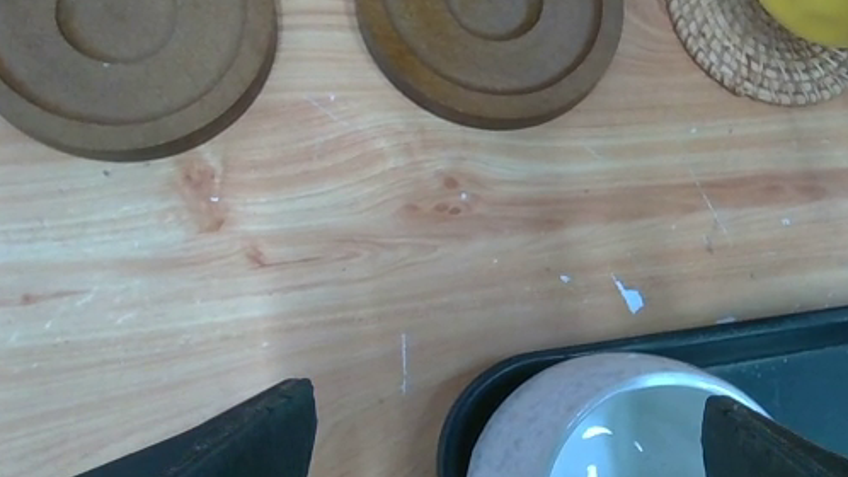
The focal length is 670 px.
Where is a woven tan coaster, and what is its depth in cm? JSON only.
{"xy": [743, 48], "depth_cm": 29.0}
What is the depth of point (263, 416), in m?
0.121
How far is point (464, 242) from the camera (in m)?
0.258
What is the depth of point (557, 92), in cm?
26.5
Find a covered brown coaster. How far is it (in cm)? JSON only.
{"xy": [489, 9], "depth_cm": 26.9}
